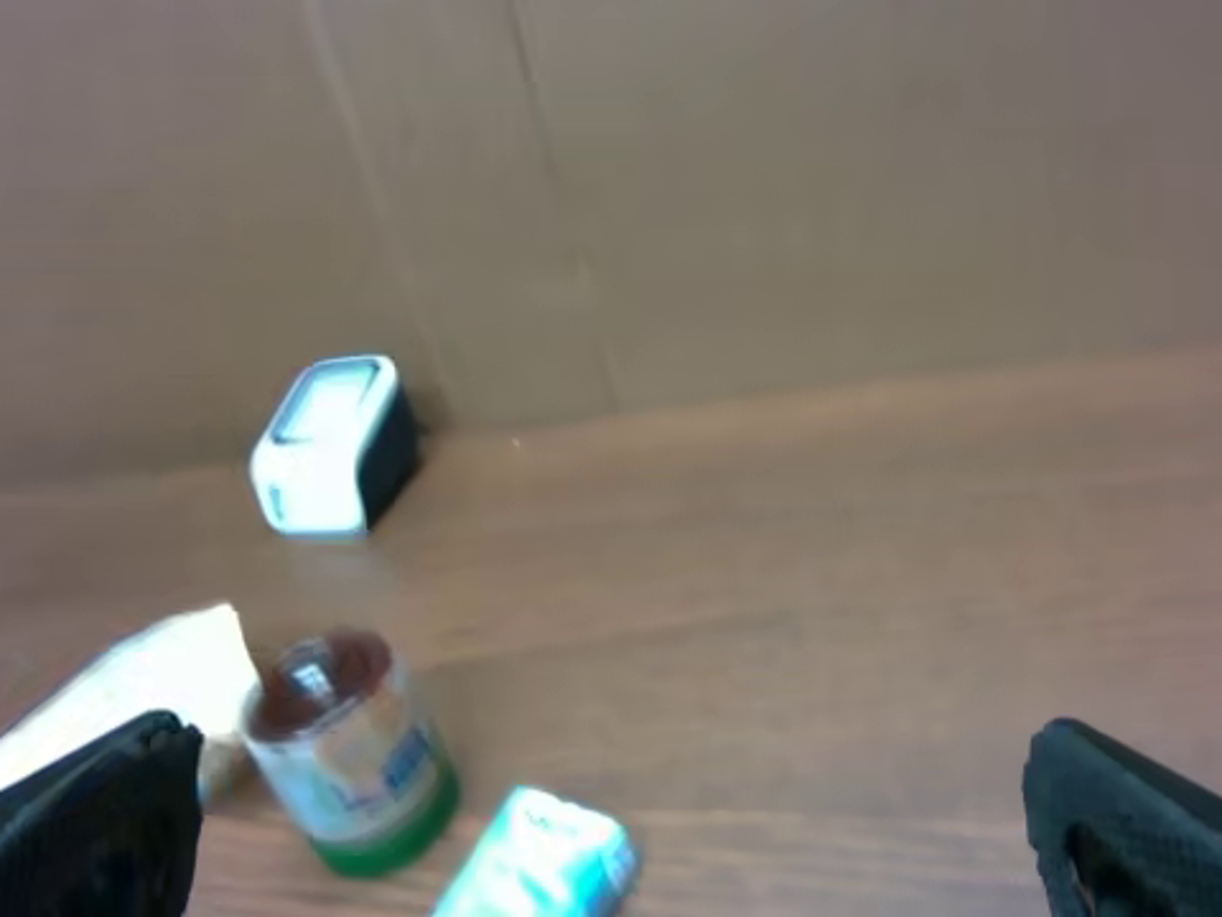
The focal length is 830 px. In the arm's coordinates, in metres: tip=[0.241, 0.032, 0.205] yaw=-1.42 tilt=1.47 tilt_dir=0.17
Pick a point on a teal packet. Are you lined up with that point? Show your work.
Teal packet: at (551, 864)
Going straight down, the gripper lands: below the image
Offset right in the image ≈ -0.073 m
Offset up in the image ≈ 0.121 m
Image right, in the arm's axes = (cos(yaw), sin(yaw)) = (cos(-1.42), sin(-1.42)) = (0.150, -0.989)
Image up, in the arm's axes = (-sin(yaw), cos(yaw)) = (0.989, 0.150)
Move = offset right * image right + offset up * image up = -0.073 * (0.150, -0.989) + 0.121 * (0.989, 0.150) = (0.109, 0.090) m
New position = tip + move = (0.241, 0.032) + (0.109, 0.090) = (0.350, 0.122) m
Length of the move = sqrt(0.109^2 + 0.090^2) = 0.141 m
Lined up (within 0.02 m)? 0.141 >= 0.02, so no
